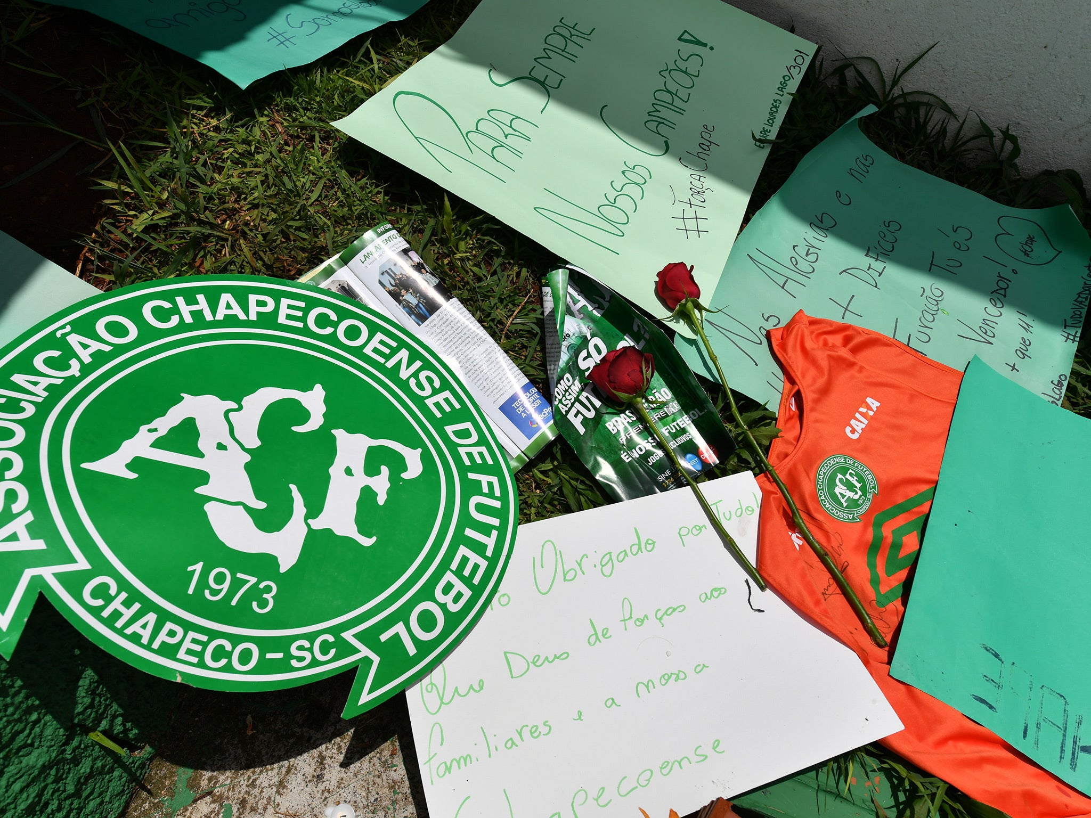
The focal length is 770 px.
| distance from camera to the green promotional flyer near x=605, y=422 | 81.1 cm |
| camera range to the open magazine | 81.5 cm |
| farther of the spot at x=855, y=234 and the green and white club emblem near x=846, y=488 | the spot at x=855, y=234 |
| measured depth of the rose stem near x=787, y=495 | 80.6 cm |
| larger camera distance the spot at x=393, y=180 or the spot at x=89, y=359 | the spot at x=393, y=180 |
